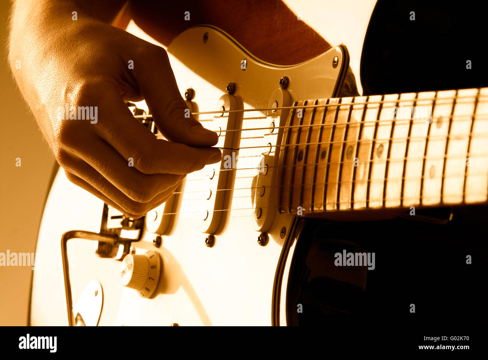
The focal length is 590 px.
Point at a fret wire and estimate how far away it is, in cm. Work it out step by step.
Position in the image: (469, 146)
Edge pixels: (463, 201), (478, 90)
Apparent size = √((478 − 463)² + (201 − 90)²) = 112 px
Actual size ≈ 4.4 cm
Depth = focal length × actual size / apparent size = 590 × 4.4 / 112 = 23.2 cm
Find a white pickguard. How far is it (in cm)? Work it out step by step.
Position in the image: (185, 249)
Edge pixels: (109, 324), (333, 48)
Apparent size = √((333 − 109)² + (324 − 48)²) = 355 px
Actual size ≈ 21.2 cm
Depth = focal length × actual size / apparent size = 590 × 21.2 / 355 = 35.2 cm
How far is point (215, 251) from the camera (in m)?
0.336
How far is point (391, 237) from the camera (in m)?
0.291
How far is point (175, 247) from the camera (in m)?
0.366
